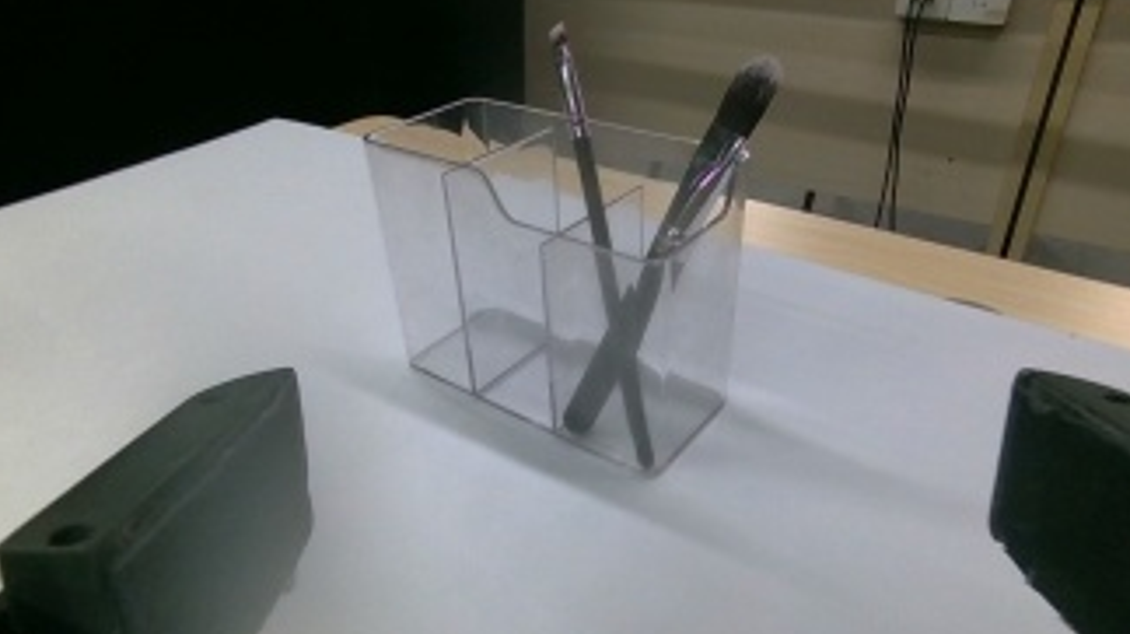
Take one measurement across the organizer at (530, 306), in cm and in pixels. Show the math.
Physical span ≈ 13.3 cm
Edge pixels: (385, 248), (731, 319)
Span in the image = sqrt((731 - 385)^2 + (319 - 248)^2) = 353 px
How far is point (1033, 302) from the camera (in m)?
0.39
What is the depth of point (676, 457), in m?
0.27
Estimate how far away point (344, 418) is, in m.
0.30
